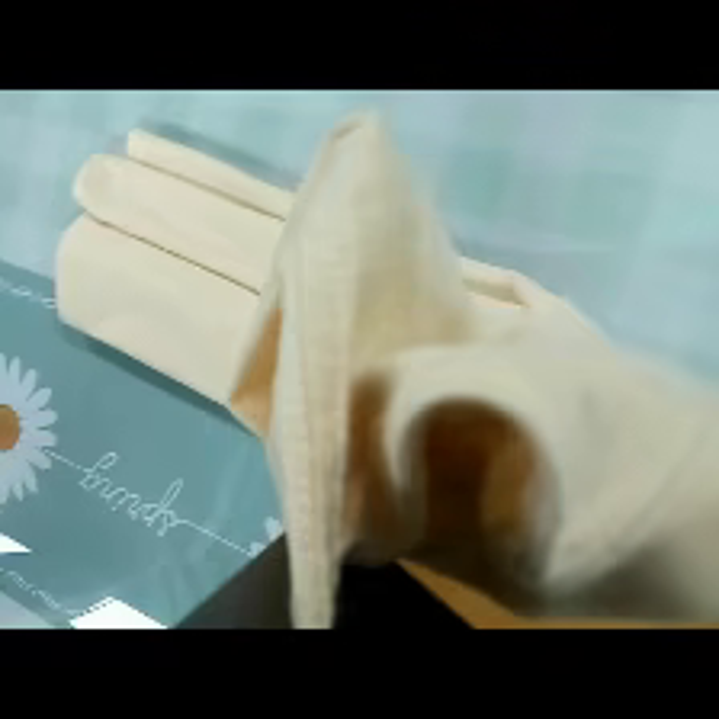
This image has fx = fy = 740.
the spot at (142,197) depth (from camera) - 540 mm
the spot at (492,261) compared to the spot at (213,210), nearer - the spot at (492,261)
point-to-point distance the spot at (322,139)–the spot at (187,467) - 242 mm
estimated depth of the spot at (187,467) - 527 mm
